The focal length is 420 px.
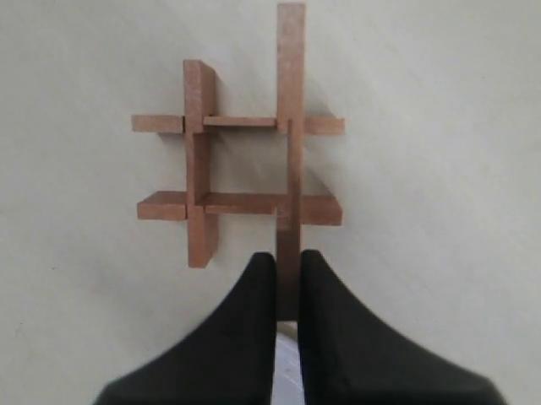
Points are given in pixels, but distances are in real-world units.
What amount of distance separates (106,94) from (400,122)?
0.120 m

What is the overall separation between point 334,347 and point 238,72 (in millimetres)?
125

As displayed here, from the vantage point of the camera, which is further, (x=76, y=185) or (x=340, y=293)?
(x=76, y=185)

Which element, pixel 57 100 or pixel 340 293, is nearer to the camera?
pixel 340 293

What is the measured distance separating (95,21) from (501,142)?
0.170m

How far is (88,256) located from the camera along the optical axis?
183mm

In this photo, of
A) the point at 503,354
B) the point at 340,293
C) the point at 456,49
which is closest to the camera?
the point at 340,293

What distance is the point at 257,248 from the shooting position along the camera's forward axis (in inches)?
7.11

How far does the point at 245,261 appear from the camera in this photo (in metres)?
0.182

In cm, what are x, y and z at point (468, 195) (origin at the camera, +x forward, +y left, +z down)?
(17.5, -8.3, 0.4)

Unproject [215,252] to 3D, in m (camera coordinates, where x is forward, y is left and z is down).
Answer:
(0.181, 0.024, 0.029)

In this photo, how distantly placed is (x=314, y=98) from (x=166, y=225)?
8.3cm

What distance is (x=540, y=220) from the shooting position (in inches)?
6.92

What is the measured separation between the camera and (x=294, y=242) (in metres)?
0.101

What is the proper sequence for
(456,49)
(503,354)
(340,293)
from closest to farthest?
(340,293)
(456,49)
(503,354)

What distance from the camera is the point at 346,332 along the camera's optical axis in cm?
7.3

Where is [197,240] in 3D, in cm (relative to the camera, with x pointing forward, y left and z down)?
(15.6, 2.7, 2.1)

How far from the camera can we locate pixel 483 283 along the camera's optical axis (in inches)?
7.12

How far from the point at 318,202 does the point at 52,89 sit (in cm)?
11.7

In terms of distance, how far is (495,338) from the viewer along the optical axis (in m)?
0.185

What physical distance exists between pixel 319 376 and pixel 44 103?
0.520 ft

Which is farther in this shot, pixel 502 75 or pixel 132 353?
pixel 132 353

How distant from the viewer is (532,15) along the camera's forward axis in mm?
162
